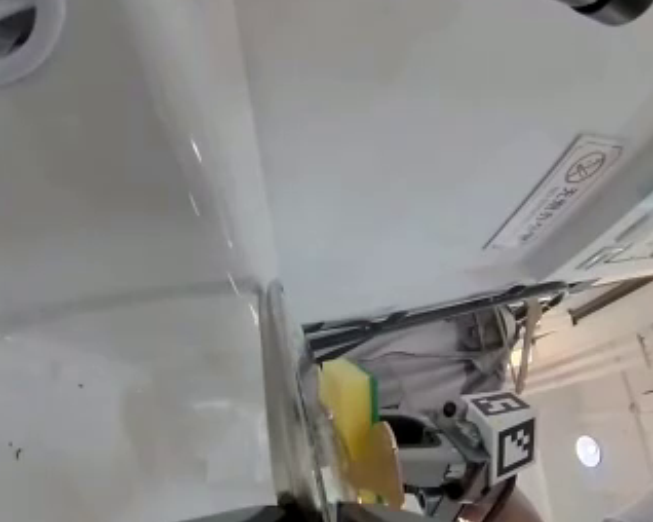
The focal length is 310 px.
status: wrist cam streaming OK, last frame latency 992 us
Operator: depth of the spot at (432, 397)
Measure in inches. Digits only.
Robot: 30.4
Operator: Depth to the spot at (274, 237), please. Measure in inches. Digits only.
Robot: 13.4
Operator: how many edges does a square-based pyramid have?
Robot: Eight edges
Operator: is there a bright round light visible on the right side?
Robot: Yes, there is.
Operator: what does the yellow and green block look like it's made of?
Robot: Sponge foam
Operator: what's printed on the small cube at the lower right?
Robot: It has blocky black and white square marker patterns on its faces.
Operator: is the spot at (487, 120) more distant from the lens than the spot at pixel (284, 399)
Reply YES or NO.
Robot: YES
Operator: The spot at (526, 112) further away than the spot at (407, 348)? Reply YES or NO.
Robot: NO
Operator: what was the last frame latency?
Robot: The last frame latency was 992 us.
